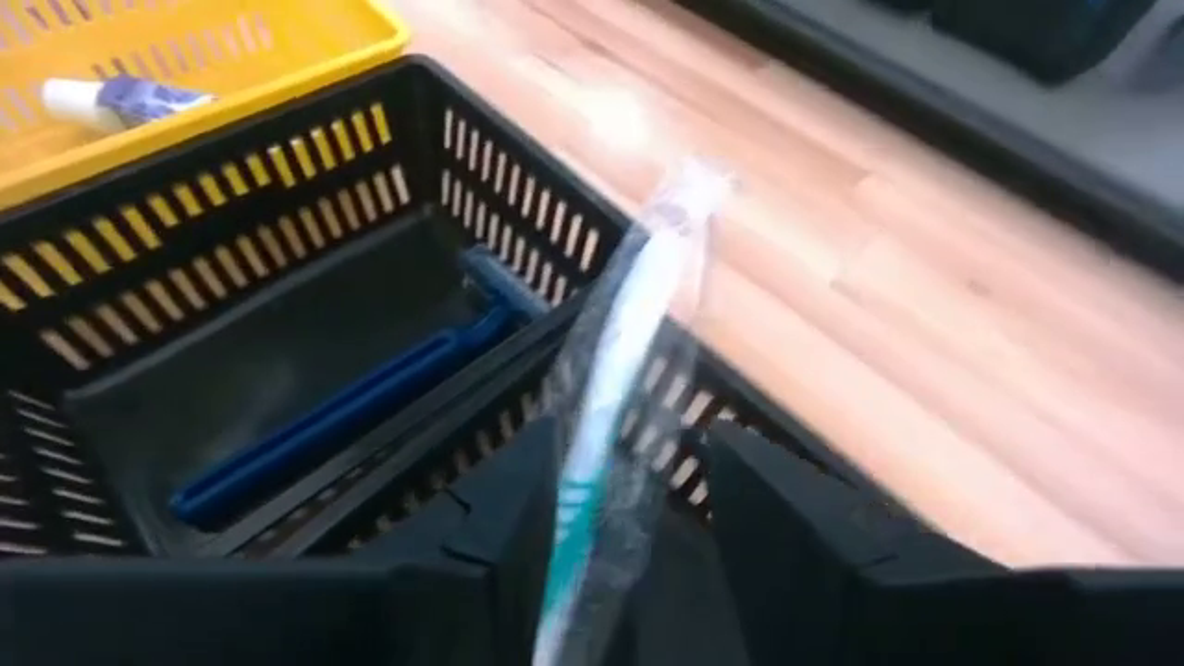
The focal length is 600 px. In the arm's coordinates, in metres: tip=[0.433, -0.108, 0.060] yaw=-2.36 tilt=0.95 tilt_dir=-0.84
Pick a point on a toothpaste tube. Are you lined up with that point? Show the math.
Toothpaste tube: at (108, 98)
Where the gripper would land if lowered straight down: (630, 478)
Error right in the picture: about -0.180 m
Error up in the picture: about 0.145 m
Picture right, in the arm's axes = (cos(yaw), sin(yaw)) = (cos(-2.36), sin(-2.36)) = (-0.710, -0.704)
Picture up, in the arm's axes = (-sin(yaw), cos(yaw)) = (0.704, -0.710)
Move = error right * picture right + error up * picture up = -0.180 * (-0.710, -0.704) + 0.145 * (0.704, -0.710) = (0.230, 0.024) m
Target = tip + move = (0.433, -0.108) + (0.230, 0.024) = (0.663, -0.084) m
Distance to move = sqrt(0.230^2 + 0.024^2) = 0.231 m
Lined up (within 0.02 m)? 0.231 >= 0.02, so no
